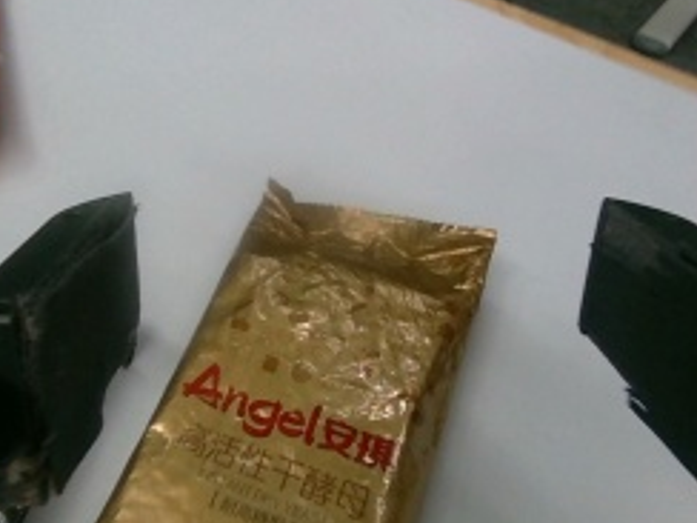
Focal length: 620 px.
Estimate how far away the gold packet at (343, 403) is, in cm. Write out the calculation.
True size ≈ 8.3 cm
Edges: (183, 358), (439, 431)
Apparent size = sqrt((439 - 183)^2 + (431 - 358)^2) = 266 px
Distance = focal length * true size / apparent size = 620 * 8.3 / 266 = 19.3 cm
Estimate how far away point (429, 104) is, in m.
0.298
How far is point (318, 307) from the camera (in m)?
0.208
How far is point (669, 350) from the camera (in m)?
0.078
